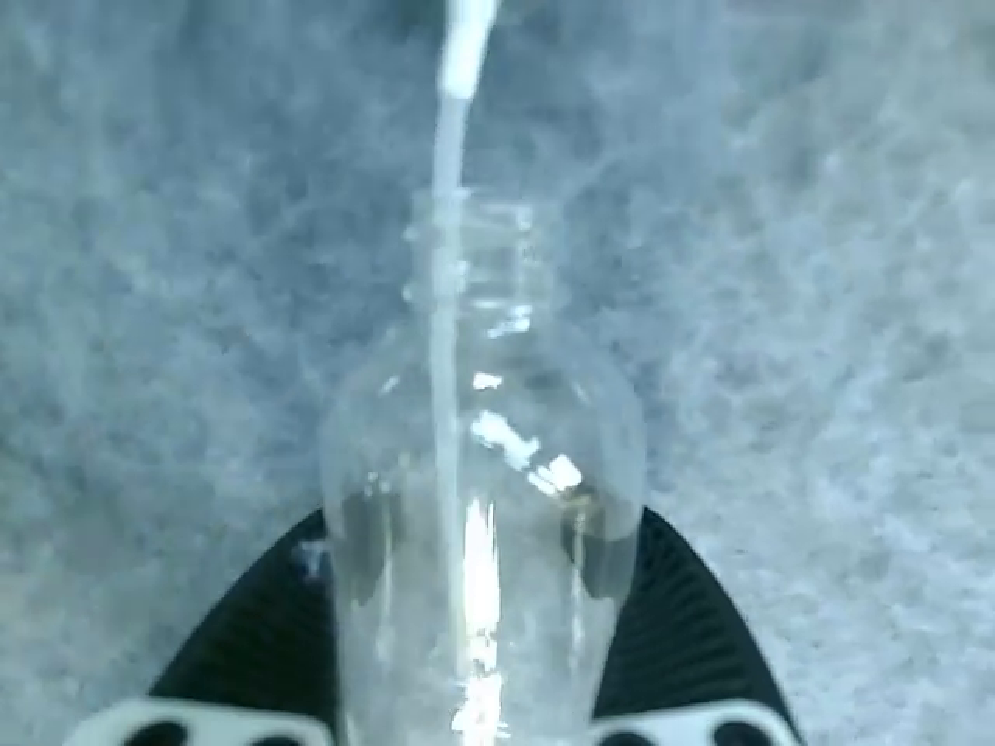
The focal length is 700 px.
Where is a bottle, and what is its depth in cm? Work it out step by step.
Location: (548, 513)
Edges: (322, 467), (644, 467)
Size in the image = 644 − 322 = 322 px
Actual size ≈ 5.1 cm
Depth = focal length × actual size / size in the image = 700 × 5.1 / 322 = 11.1 cm
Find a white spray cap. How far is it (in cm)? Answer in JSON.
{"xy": [468, 42], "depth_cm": 8.7}
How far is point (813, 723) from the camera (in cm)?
13.6
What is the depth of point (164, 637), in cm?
13.4
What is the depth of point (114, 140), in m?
0.09
